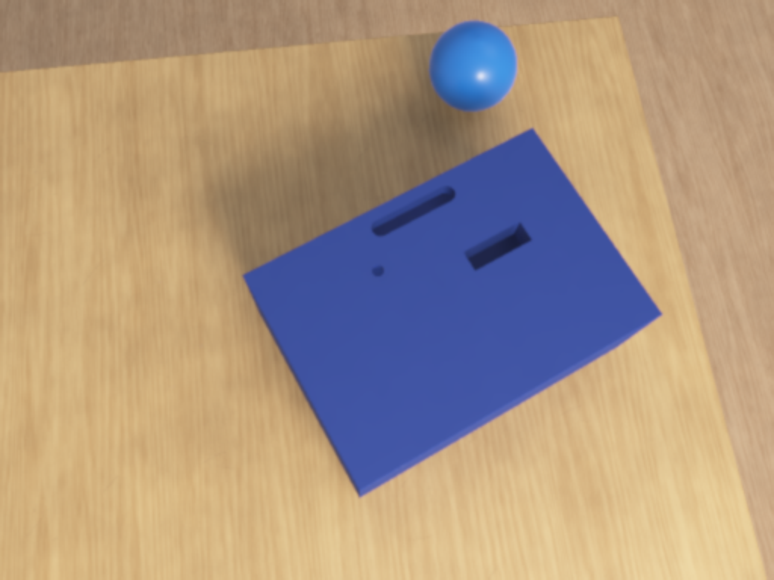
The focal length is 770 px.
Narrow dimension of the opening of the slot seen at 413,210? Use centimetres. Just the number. 1
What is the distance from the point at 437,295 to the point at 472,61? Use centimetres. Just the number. 16
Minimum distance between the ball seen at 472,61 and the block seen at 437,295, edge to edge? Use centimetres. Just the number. 5
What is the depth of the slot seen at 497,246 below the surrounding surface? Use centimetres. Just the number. 2
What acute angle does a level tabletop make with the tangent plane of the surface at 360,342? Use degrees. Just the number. 0
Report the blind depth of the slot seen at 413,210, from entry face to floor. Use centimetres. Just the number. 1
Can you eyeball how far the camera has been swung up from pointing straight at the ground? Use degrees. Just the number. 18
